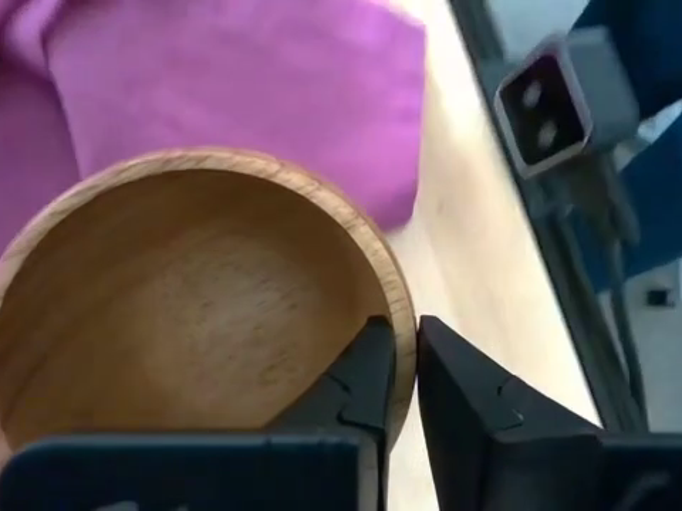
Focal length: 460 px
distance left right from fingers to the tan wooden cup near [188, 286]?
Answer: left: 6.1cm
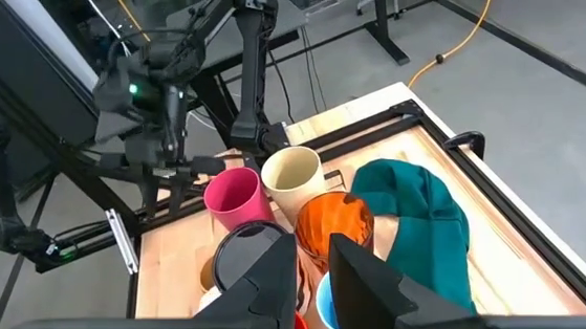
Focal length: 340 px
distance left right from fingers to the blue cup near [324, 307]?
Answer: right: 2.9cm
